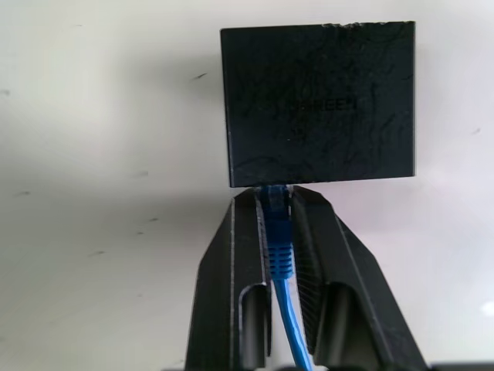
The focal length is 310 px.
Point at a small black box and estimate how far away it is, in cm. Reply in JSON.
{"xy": [319, 96], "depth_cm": 7.7}
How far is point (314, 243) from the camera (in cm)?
7.0
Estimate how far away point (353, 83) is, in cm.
7.7
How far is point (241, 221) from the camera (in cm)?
7.9
